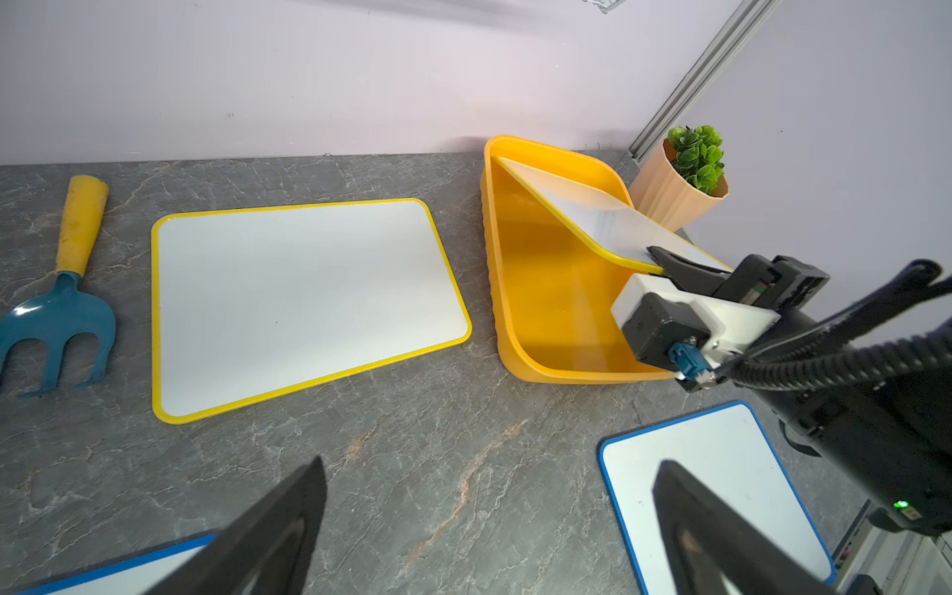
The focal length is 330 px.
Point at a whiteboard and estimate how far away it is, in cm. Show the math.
Location: (299, 296)
Opposite edges: (265, 207), (317, 383)
Size in pixels = √((317 - 265)² + (383 - 207)²) = 184 px
Physical size ≈ 21.0 cm
Distance from the camera = focal length · physical size / size in pixels = 330 · 21.0 / 184 = 37.7 cm
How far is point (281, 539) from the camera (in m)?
0.075
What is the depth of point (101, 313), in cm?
29.1
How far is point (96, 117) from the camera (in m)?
0.344
